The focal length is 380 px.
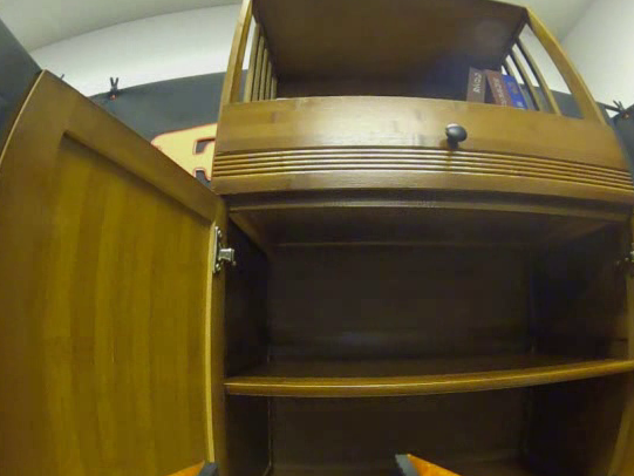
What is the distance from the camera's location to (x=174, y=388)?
275 mm

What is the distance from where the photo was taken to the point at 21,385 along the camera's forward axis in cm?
12.5

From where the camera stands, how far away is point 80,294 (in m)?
0.184

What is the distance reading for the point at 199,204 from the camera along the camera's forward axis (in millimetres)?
355

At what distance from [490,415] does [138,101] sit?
4.630 feet

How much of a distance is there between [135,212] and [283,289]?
0.513 meters

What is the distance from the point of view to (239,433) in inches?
16.66

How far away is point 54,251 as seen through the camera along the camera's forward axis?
0.546 feet

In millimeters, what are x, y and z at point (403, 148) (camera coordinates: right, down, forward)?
(100, -120, 418)

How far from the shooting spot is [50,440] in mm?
131

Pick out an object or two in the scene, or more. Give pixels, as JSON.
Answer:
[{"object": "shoe cabinet", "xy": [422, 219]}]

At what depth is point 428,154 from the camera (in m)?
0.414

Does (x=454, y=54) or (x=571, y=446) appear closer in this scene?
(x=571, y=446)

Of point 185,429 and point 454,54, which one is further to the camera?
point 454,54

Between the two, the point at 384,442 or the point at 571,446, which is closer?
the point at 571,446

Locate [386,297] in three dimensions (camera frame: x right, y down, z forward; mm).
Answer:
(136, 129, 715)

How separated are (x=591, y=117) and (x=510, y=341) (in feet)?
1.690

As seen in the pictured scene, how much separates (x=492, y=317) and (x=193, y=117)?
3.267 ft
